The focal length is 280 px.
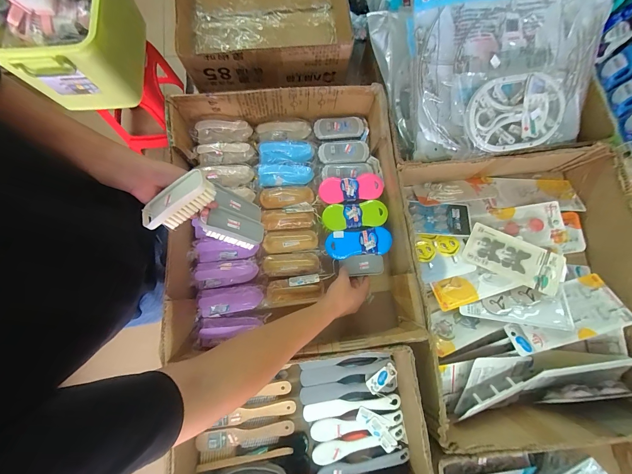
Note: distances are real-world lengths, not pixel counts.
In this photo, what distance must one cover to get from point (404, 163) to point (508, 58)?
314 mm

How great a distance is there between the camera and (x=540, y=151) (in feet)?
1.936

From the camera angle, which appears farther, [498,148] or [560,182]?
[560,182]

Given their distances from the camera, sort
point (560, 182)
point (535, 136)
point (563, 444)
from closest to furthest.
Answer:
point (563, 444), point (535, 136), point (560, 182)

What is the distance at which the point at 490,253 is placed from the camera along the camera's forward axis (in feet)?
1.991

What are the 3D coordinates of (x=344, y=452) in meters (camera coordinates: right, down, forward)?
(0.058, 0.433, 0.553)

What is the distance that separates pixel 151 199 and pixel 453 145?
0.604 metres

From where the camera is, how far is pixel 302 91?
64.1 cm

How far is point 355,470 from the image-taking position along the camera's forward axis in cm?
54.9

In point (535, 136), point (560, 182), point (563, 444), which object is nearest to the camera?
point (563, 444)

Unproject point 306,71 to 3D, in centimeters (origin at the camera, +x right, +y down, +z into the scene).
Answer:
(-2.6, -43.9, 72.9)

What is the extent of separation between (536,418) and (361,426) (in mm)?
352

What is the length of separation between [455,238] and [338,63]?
20.76 inches

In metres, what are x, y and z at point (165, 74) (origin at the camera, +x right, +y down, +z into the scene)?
(-0.802, -0.866, 1.466)

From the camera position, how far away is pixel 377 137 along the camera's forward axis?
65.5cm

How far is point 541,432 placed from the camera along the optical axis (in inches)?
20.13

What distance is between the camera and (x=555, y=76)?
1.850ft

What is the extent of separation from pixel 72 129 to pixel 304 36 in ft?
2.239

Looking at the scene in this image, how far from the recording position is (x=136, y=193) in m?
0.431

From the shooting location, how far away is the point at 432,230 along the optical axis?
2.113 ft

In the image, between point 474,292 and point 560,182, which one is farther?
point 560,182

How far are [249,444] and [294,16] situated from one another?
3.660 ft

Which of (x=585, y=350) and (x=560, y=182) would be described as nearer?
(x=585, y=350)
